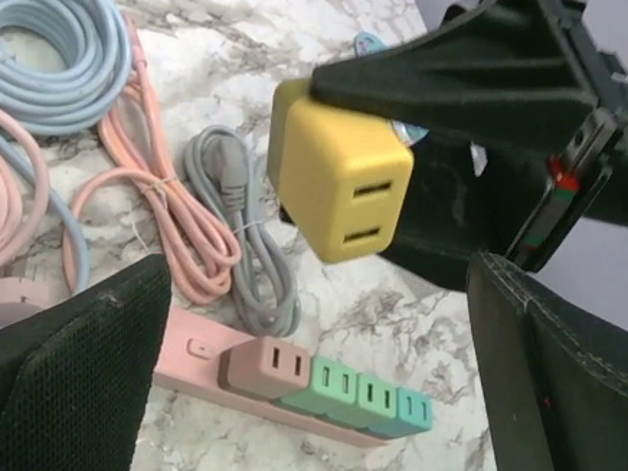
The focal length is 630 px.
Input: What's the approach-axis offset to the teal plug at (412,422) from the fingertips?
Output: 0.077 m
Input: Left or right: which way must the jaws travel to line up with the teal plug at (412,422)?
Output: right
Input: Which way, and how far, should the hand shift sideways to be centered on the yellow adapter at (340,160)?
Output: 0.005 m to the right
